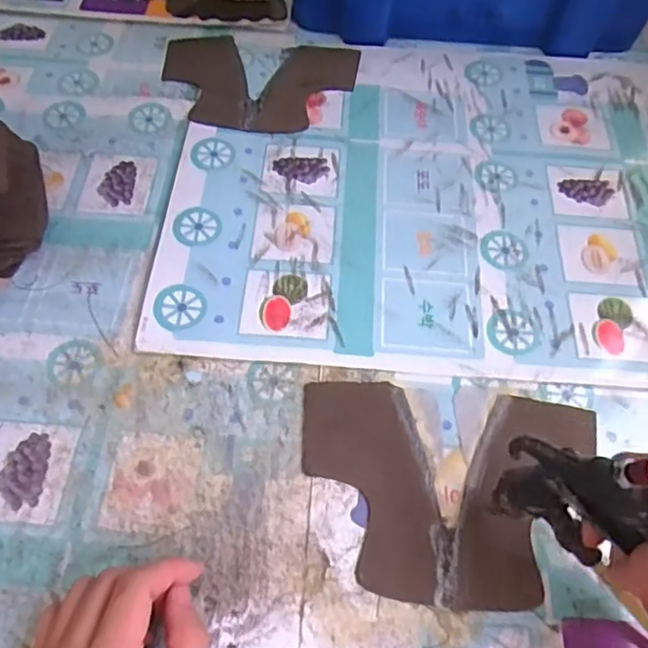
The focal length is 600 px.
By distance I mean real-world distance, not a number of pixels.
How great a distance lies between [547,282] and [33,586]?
1.397ft

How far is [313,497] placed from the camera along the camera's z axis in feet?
1.292

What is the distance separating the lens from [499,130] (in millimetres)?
581

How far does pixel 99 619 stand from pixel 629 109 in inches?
24.88

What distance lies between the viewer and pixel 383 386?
43.1 cm

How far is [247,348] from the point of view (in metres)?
0.449

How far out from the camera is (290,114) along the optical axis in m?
0.582

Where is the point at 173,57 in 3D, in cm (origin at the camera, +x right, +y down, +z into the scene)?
(-16.0, -28.2, 63.3)

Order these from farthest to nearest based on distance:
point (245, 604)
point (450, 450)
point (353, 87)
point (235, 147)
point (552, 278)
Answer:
point (353, 87) > point (235, 147) > point (552, 278) > point (450, 450) > point (245, 604)

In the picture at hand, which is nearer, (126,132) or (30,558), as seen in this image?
(30,558)

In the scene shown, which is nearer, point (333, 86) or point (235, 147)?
point (235, 147)

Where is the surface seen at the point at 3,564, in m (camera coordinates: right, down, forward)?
(-0.198, 0.148, 0.369)

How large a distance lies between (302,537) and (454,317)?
0.663ft

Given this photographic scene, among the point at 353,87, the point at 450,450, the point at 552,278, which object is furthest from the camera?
the point at 353,87

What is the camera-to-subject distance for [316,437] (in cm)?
41.5

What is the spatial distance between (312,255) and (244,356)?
10.5 cm

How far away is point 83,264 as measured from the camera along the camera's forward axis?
48.9 centimetres

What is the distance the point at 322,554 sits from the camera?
1.233 ft

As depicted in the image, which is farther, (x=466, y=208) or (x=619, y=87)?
(x=619, y=87)

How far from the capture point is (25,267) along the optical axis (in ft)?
1.575

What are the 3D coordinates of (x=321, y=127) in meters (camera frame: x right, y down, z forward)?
(-0.003, -0.188, 0.571)

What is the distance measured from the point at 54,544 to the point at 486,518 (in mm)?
276

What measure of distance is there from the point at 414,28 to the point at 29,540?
59.5 cm
